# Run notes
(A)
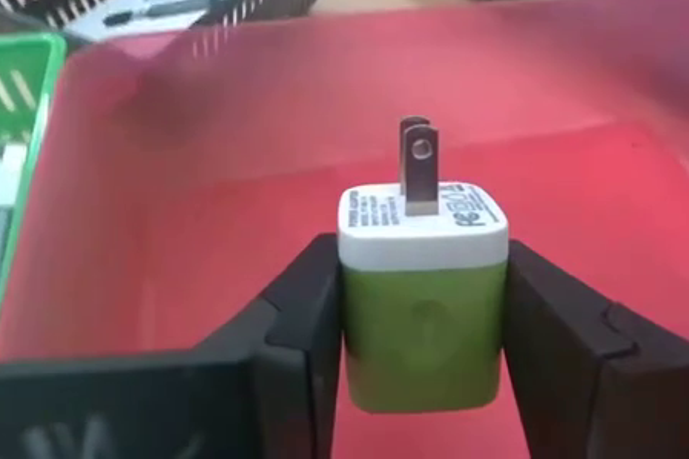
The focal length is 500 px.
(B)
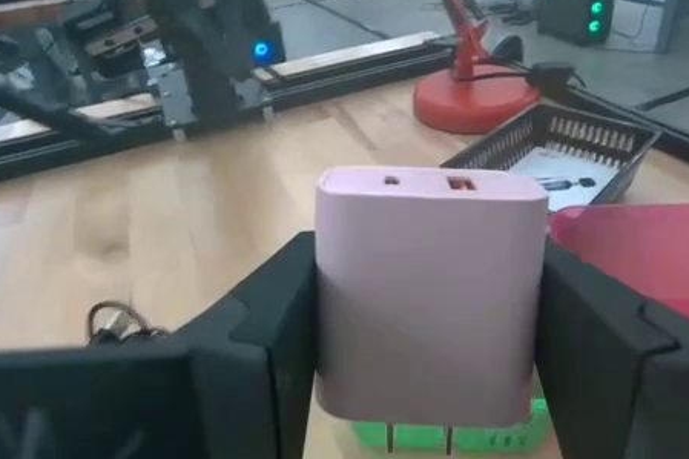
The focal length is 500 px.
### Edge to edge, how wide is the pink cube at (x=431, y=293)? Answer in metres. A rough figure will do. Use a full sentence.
The true width of the pink cube at (x=431, y=293) is 0.04 m.

